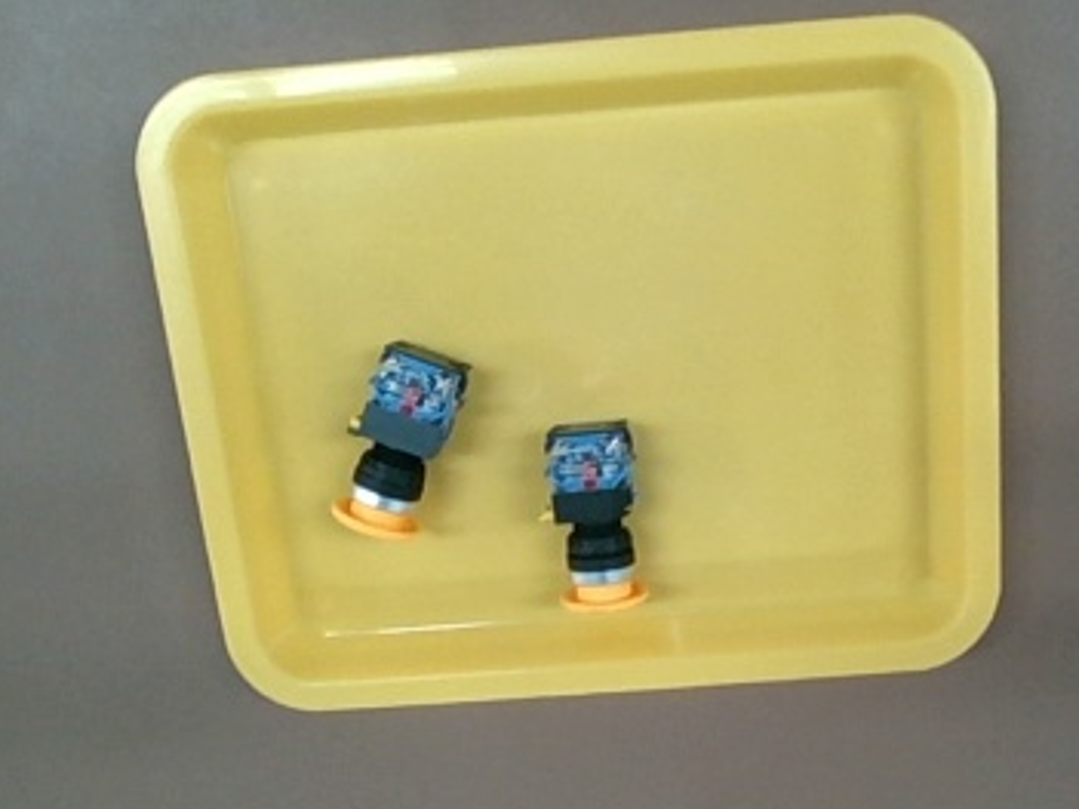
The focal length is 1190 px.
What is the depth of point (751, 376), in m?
0.508
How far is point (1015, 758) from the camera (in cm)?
55.3
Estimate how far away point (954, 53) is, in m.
0.448
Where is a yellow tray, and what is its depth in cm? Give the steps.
Position in the image: (720, 241)
Edge pixels: (181, 398), (993, 335)
Size in the image = sqrt((993 - 181)^2 + (398 - 335)^2) = 814 px
Actual size ≈ 33.1 cm
Depth = focal length * actual size / size in the image = 1190 * 33.1 / 814 = 48.4 cm
